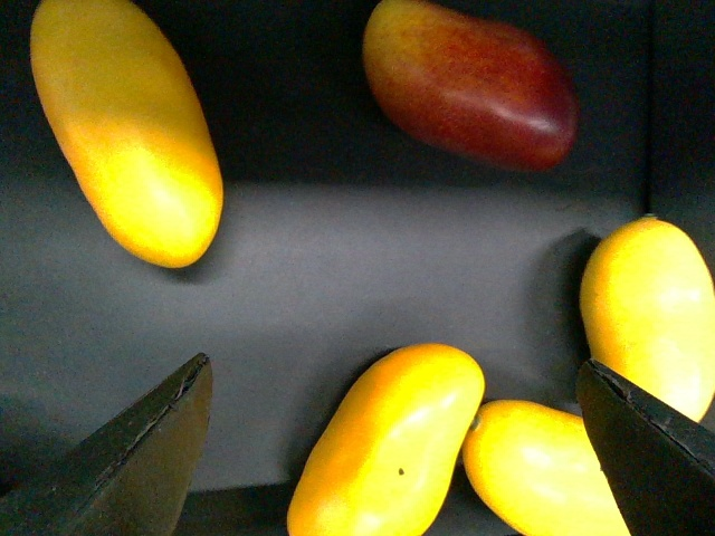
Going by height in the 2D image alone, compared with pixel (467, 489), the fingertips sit higher.
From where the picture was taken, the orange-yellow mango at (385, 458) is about 0.178 meters away.
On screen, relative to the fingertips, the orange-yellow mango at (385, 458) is lower.
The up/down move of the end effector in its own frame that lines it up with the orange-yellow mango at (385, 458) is 0.084 meters down.
